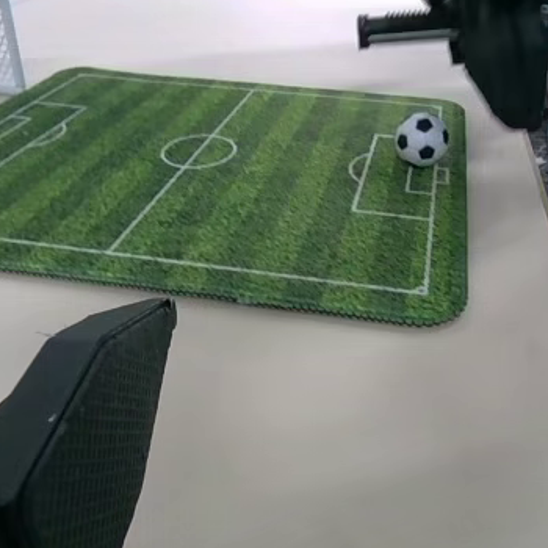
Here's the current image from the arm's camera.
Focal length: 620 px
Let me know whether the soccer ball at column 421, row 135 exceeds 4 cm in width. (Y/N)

N

